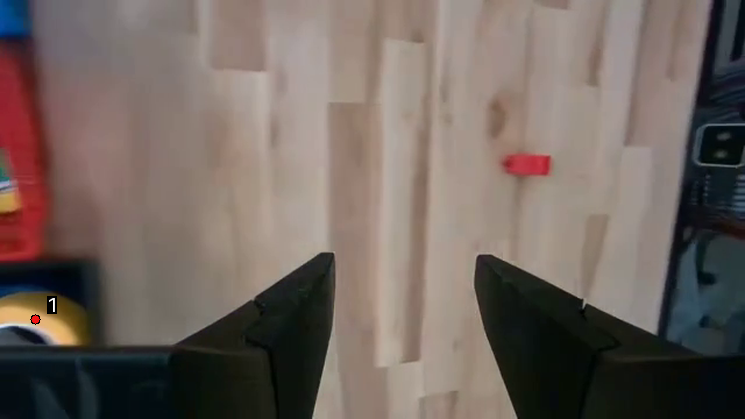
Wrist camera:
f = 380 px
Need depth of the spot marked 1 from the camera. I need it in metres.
Approximately 0.204 m.
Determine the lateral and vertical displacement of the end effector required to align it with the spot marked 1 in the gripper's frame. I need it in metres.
About 0.196 m to the left and 0.069 m down.
